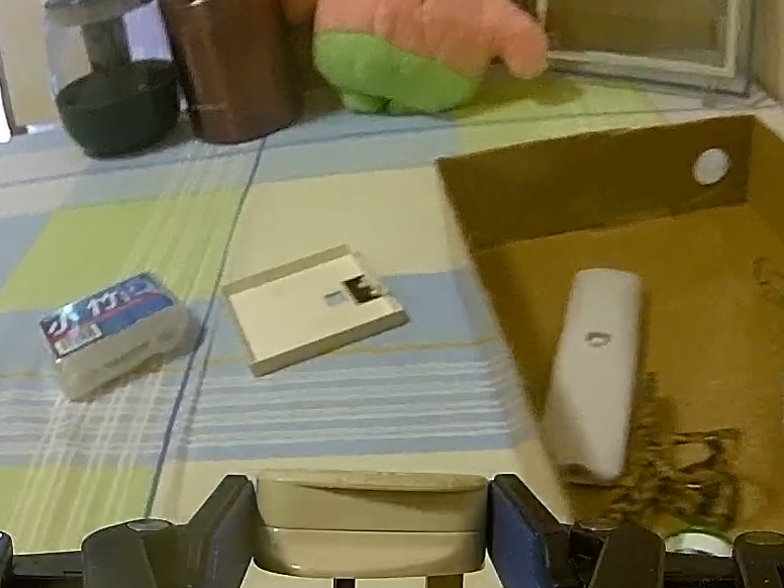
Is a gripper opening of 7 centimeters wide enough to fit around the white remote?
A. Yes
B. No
A.
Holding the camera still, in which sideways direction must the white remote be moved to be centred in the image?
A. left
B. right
A.
